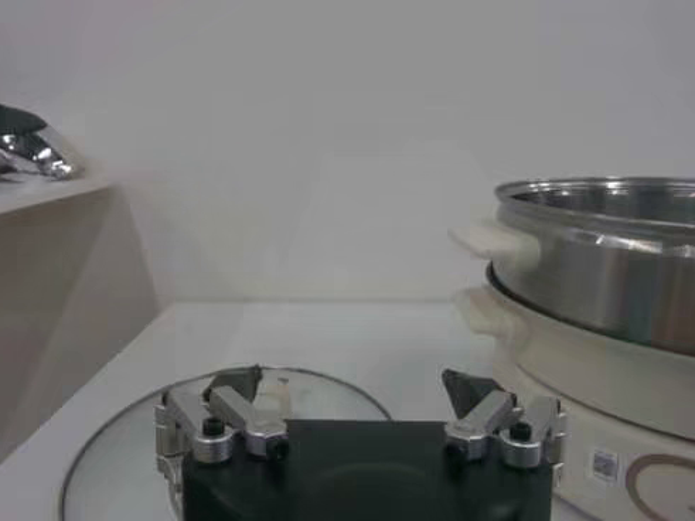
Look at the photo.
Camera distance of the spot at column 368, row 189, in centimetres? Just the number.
72

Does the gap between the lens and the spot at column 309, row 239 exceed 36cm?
Yes.

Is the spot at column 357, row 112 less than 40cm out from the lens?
No.

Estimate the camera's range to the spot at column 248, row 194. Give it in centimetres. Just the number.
73

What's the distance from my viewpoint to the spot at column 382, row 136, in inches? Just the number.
27

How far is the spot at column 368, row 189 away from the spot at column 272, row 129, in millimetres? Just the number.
171

